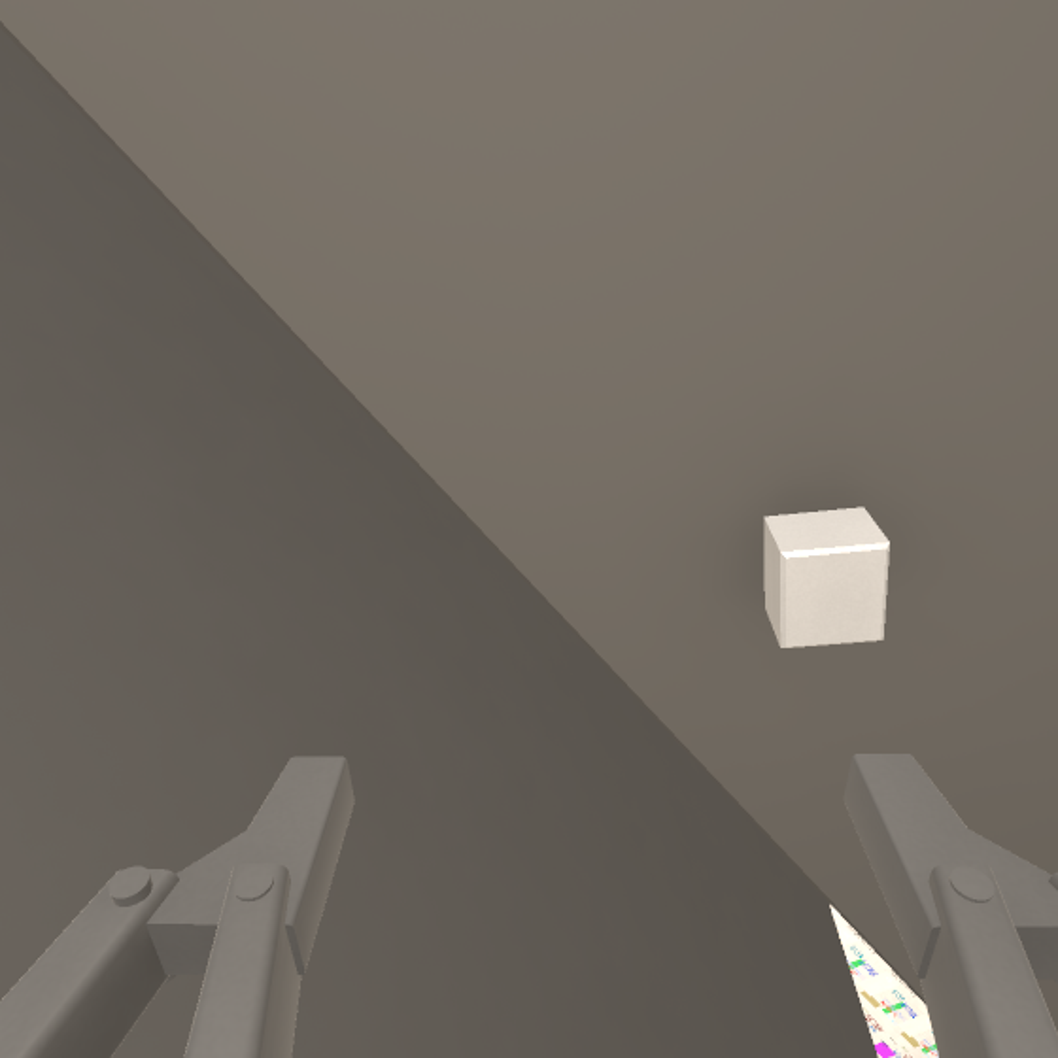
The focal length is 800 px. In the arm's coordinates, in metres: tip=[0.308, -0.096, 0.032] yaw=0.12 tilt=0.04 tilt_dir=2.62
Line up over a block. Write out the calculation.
Block: pixel (826, 577)
Spot straight below the gripper: (589, 493)
Error right in the image ≈ 0.057 m
Error up in the image ≈ -0.013 m
Image right, in the arm's axes = (cos(yaw), sin(yaw)) = (cos(0.12), sin(0.12)) = (0.993, 0.120)
Image up, in the arm's axes = (-sin(yaw), cos(yaw)) = (-0.120, 0.993)
Move = error right * image right + error up * image up = 0.057 * (0.993, 0.120) + (-0.013) * (-0.120, 0.993) = (0.058, -0.006) m
Target = tip + move = (0.308, -0.096) + (0.058, -0.006) = (0.366, -0.102) m
Length of the move = sqrt(0.058^2 + (-0.006)^2) = 0.058 m
Lined up already (within 0.02 m)? 0.058 >= 0.02, so no
